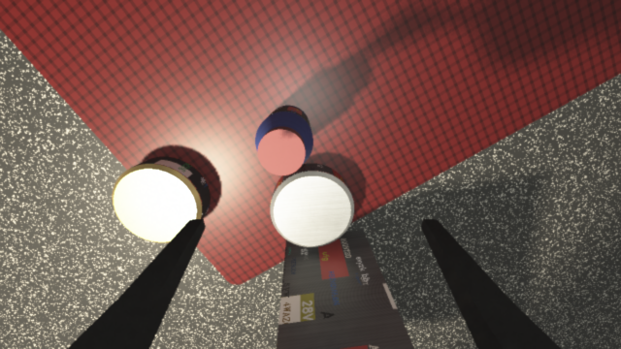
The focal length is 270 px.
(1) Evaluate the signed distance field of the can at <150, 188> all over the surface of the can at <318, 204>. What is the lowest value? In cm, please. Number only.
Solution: 6.7
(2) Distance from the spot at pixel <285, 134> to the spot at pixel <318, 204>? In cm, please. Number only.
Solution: 11.4
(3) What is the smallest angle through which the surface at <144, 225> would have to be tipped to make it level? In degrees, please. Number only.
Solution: 0
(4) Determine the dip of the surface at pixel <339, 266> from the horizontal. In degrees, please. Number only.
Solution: 90
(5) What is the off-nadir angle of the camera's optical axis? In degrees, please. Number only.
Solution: 19
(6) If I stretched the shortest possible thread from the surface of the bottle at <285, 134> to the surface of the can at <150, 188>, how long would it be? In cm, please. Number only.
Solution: 8.2
